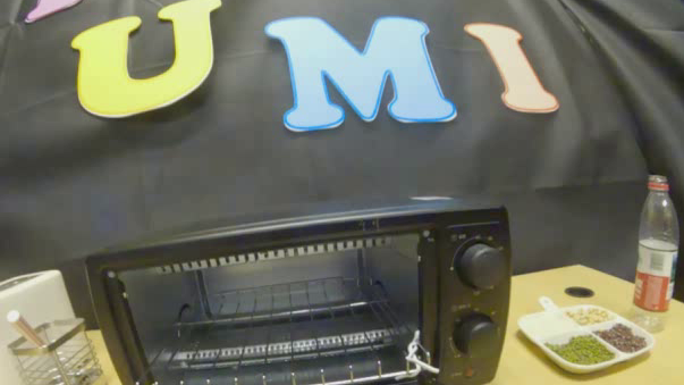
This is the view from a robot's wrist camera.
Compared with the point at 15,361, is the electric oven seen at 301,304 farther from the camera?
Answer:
Yes
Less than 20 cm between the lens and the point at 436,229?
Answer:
No
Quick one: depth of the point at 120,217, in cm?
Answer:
Roughly 61.0 cm.
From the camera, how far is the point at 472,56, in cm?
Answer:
Somewhere near 81.4 cm.
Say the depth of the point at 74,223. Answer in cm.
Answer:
The camera is 58.3 cm from the point at 74,223.
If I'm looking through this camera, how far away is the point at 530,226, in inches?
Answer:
I'd estimate 29.2 in.
